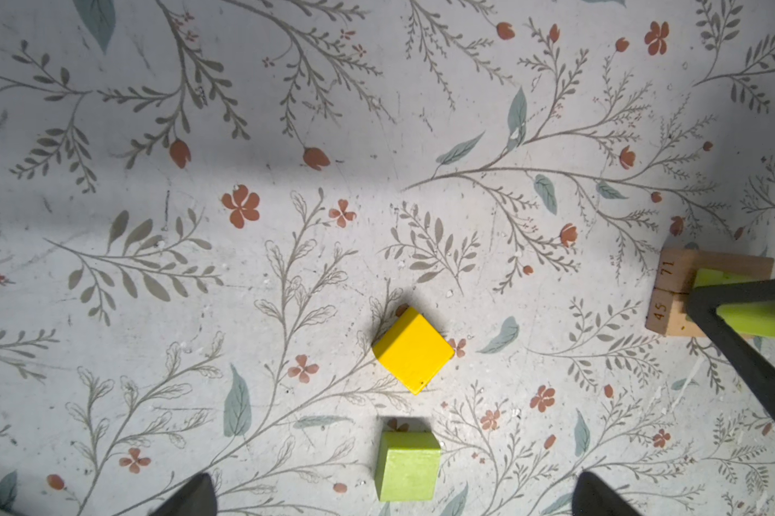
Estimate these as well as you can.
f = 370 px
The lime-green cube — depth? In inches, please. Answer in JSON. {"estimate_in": 7.7}
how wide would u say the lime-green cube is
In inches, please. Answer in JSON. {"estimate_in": 1.3}
